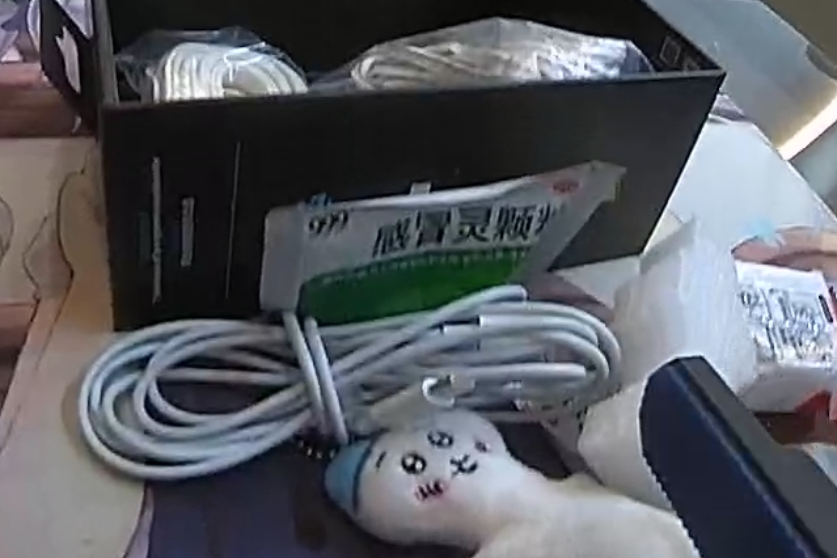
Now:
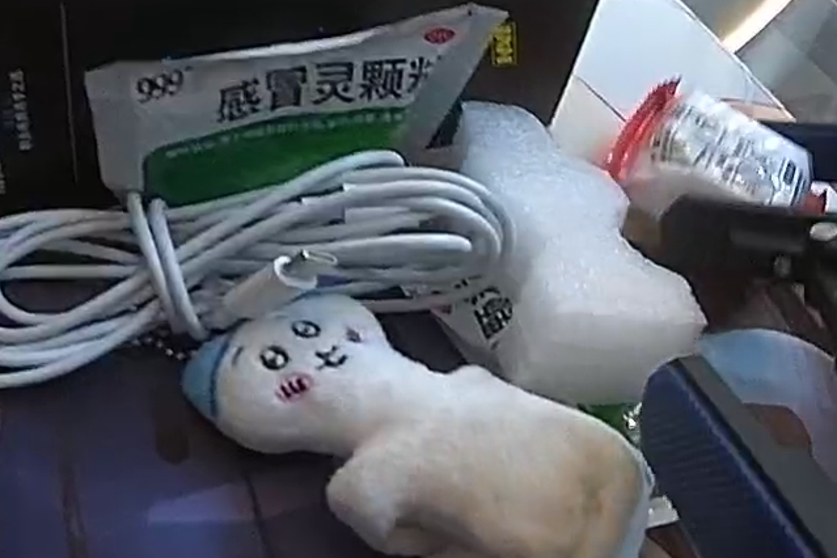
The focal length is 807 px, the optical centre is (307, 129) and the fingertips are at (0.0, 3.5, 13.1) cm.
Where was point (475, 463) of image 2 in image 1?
[586, 555]
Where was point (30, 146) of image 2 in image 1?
[190, 262]
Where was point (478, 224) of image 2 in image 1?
[594, 355]
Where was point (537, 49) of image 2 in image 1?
[638, 188]
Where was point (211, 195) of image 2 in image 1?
[359, 318]
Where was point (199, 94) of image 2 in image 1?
[359, 232]
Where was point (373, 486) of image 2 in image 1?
out of view
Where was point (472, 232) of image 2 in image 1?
[589, 362]
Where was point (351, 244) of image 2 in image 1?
[487, 370]
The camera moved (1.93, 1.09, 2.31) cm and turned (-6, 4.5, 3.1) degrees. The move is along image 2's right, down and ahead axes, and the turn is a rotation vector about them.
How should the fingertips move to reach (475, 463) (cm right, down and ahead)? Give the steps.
Match in image 1: (586, 555)
Lens distortion: too large to triangulate
Depth by eye ≈ 11.5 cm
Right of the camera ≈ 2.6 cm
Down from the camera ≈ 5.2 cm
From the fingertips = (right, down, depth) − fingertips = (2.6, 5.2, 11.5) − (0.0, 3.5, 13.1) = (2.6, 1.7, -1.6) cm
If I closed now, would that point be between the fingertips? maybe
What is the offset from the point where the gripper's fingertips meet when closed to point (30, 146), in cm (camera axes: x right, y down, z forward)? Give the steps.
Match in image 1: (190, 262)
Lens distortion: too large to triangulate
Depth by eye ≈ 17.5 cm
Right of the camera ≈ -6.3 cm
Down from the camera ≈ 0.4 cm
From the fingertips = (right, down, depth) − fingertips = (-6.3, 0.4, 17.5) − (0.0, 3.5, 13.1) = (-6.3, -3.1, 4.4) cm
If I closed now, would that point be between the fingertips? no
